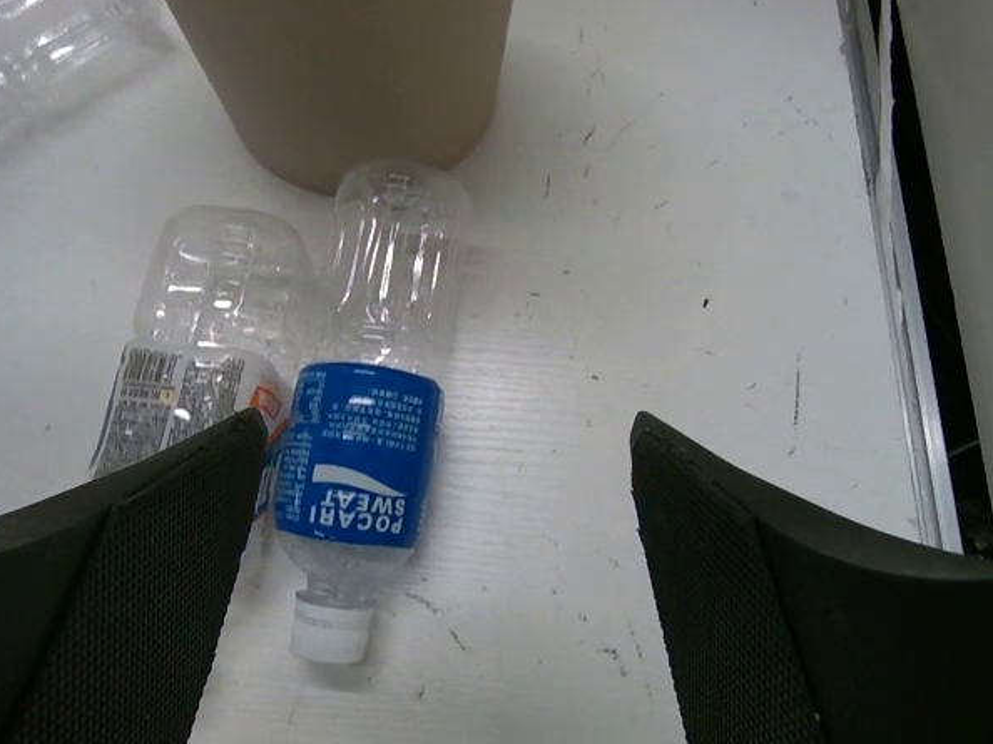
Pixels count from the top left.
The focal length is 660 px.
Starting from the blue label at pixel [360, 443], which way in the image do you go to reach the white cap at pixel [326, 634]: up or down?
Down
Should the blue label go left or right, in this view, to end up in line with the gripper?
Right
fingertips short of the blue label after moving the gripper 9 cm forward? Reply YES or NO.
NO
